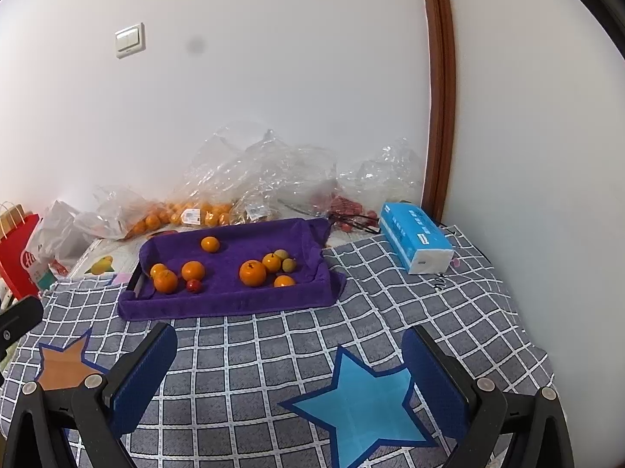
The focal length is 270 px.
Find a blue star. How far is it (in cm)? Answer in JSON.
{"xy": [365, 410], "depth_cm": 24.3}
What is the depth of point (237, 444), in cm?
21.8
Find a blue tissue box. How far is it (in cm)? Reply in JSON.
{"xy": [422, 247], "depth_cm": 39.1}
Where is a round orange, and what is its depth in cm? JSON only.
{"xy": [252, 272], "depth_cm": 40.8}
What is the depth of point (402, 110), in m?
0.580
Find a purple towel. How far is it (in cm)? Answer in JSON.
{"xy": [223, 295], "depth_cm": 36.5}
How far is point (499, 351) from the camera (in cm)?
26.2
